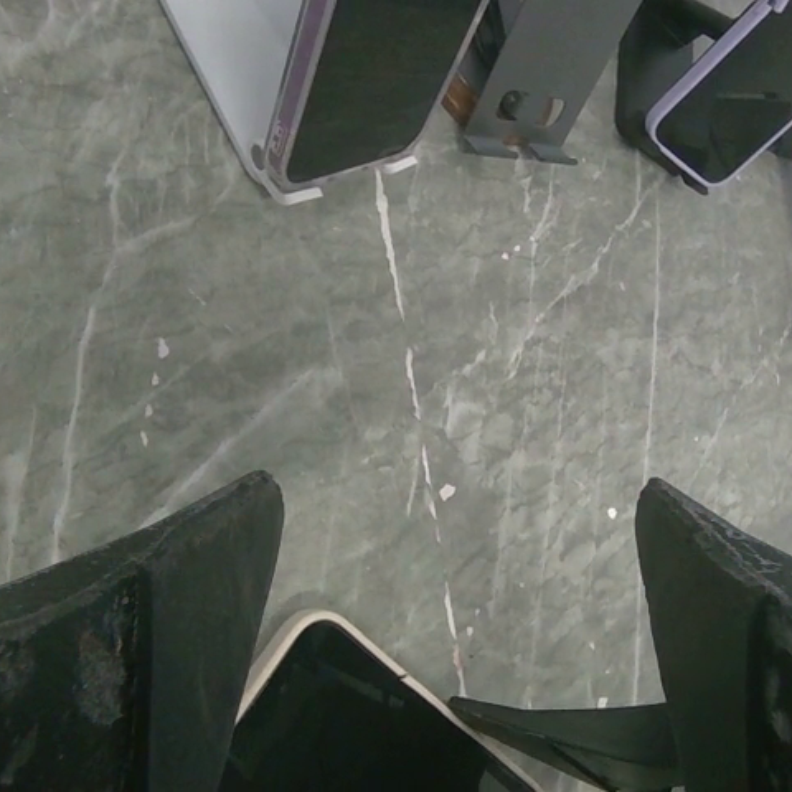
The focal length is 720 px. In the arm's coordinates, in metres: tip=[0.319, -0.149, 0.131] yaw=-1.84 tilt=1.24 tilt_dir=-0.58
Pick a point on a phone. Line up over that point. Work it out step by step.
Phone: pixel (344, 726)
Spot straight below the gripper: (219, 515)
Offset right in the picture: about 0.048 m
Offset up in the picture: about -0.071 m
Picture right, in the arm's axes = (cos(yaw), sin(yaw)) = (cos(-1.84), sin(-1.84)) = (-0.266, -0.964)
Picture up, in the arm's axes = (-sin(yaw), cos(yaw)) = (0.964, -0.266)
Move = offset right * picture right + offset up * picture up = 0.048 * (-0.266, -0.964) + (-0.071) * (0.964, -0.266) = (-0.081, -0.027) m
New position = tip + move = (0.319, -0.149) + (-0.081, -0.027) = (0.238, -0.176) m
Length of the move = sqrt((-0.081)^2 + (-0.027)^2) = 0.085 m
Already lined up (within 0.02 m)? 0.085 >= 0.02, so no
